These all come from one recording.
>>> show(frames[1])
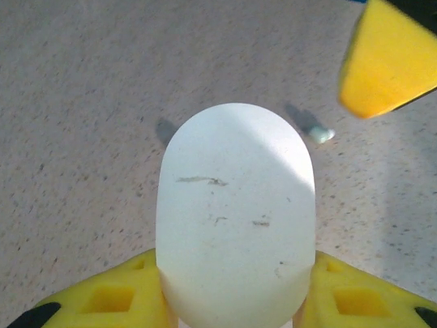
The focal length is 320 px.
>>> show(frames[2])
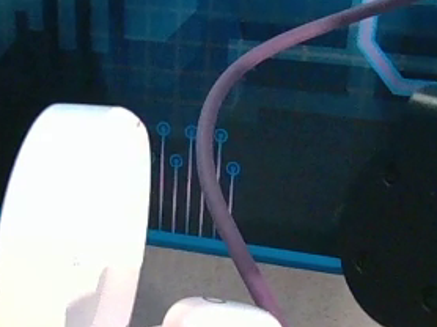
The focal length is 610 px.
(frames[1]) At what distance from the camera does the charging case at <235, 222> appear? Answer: 7.6 centimetres
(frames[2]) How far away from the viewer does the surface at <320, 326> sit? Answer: 57.6 centimetres
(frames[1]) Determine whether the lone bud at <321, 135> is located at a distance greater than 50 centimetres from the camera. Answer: no
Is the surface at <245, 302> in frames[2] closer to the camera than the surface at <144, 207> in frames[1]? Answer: no
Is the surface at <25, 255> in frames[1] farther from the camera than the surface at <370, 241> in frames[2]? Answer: yes
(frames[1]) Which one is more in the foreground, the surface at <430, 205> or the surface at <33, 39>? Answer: the surface at <430, 205>
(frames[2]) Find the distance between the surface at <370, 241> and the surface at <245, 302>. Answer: 44.8 centimetres
